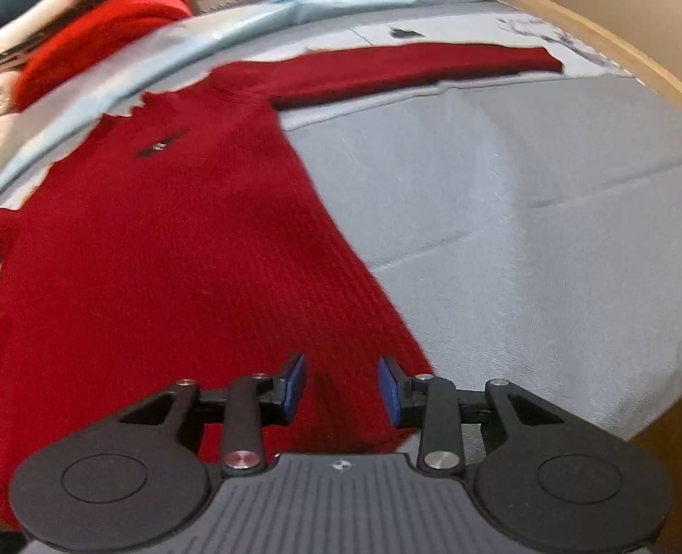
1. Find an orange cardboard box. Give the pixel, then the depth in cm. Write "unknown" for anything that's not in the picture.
unknown
2. Find the sweater. Give the pixel, then the depth in cm. Write "unknown" for anything that's not in the picture.
173,259, 25 centimeters
3. is the camera less than 53 centimeters away from the grey cloth at 527,215
Write "unknown" for anything that's not in the picture.
Yes.
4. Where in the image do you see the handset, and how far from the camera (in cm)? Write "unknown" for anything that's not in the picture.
unknown
